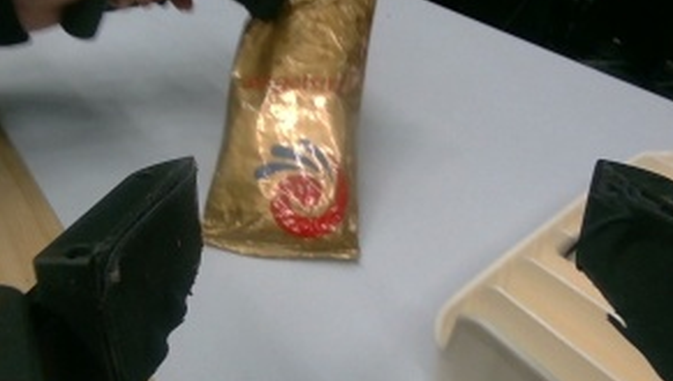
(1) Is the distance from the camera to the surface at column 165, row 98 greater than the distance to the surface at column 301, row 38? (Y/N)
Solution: Y.
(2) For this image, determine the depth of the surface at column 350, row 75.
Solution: 0.315 m.
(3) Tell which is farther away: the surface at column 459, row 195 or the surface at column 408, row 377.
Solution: The surface at column 459, row 195.
